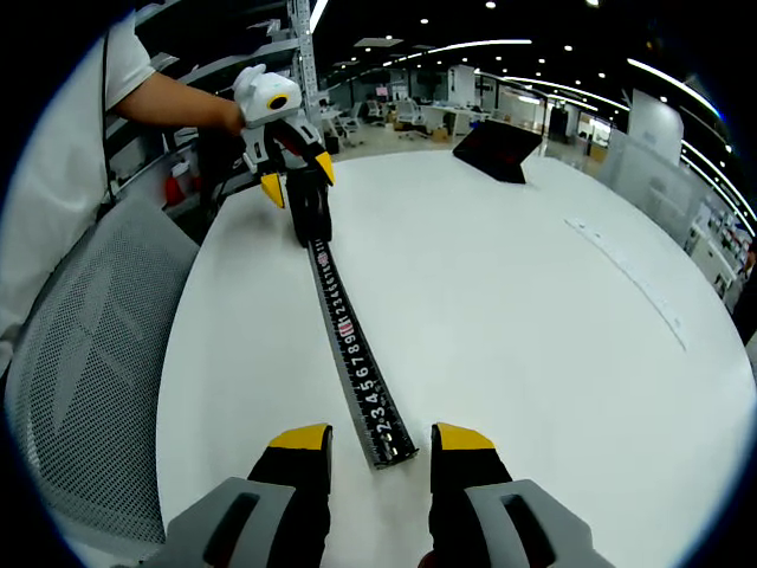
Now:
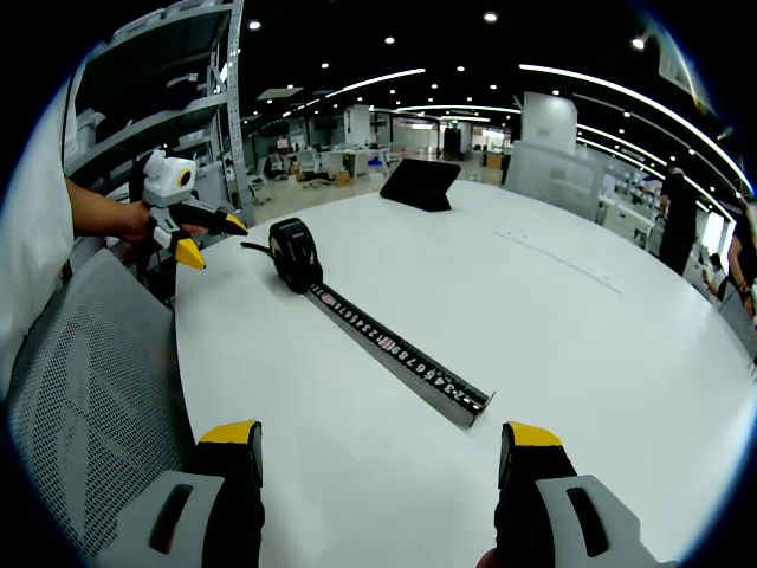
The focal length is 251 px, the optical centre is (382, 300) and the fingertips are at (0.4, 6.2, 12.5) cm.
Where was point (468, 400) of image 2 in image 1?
[390, 439]
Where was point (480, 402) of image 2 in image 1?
[401, 451]
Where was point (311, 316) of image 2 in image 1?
[301, 273]
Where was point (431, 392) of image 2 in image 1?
[356, 410]
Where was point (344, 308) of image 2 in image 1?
[331, 272]
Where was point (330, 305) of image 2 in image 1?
[320, 266]
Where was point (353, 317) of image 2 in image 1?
[332, 285]
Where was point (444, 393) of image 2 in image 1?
[366, 418]
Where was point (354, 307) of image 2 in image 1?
[337, 274]
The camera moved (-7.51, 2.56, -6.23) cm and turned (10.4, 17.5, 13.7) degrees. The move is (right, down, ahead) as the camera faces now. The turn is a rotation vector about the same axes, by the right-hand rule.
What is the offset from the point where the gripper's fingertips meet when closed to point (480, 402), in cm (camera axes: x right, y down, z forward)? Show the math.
Same point in image 1: (401, 451)
Lens distortion: noticeable, but triangulation still works here
With the camera's turn undone = (401, 451) rotated by (-10.4, -17.5, -13.7) degrees = (368, 521)
Parallax in y = 521 - 402 = 119 px
Pixels from centre = 521 - 300 = 221 px
Depth = (focal length * move down - pixels from centre * move ahead) / parallax = (251 * 2.56 - 221 * (-6.23)) / 119 = (642.56 - (-1376.83)) / 119 = 2019.39 / 119 = 17.0 cm
Right of the camera ≈ 7.5 cm
Down from the camera ≈ 7.9 cm
From the fingertips = (right, down, depth) - fingertips = (7.5, 7.9, 17.0) - (0.4, 6.2, 12.5) = (7.1, 1.7, 4.5) cm
Would closing now pinch that exact spot? no
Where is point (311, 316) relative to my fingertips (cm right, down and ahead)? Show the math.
Same point in image 1: (301, 273)
Lens distortion: small
With the camera's turn undone = (301, 273) rotated by (-10.4, -17.5, -13.7) degrees = (204, 352)
Parallax in x = 204 - 311 = -107 px
Pixels from centre = 204 - 382 = -178 px
Depth = (focal length * move right - pixels from centre * move ahead) / parallax = (251 * (-7.51) - (-178) * (-6.23)) / (-107) = (-1885.01 - 1108.94) / (-107) = -2993.95 / (-107) = 28.0 cm
Right of the camera ≈ -8.2 cm
Down from the camera ≈ 1.9 cm
From the fingertips = (right, down, depth) - fingertips = (-8.2, 1.9, 28.0) - (0.4, 6.2, 12.5) = (-8.6, -4.3, 15.5) cm
Would closing now pinch that exact spot? no
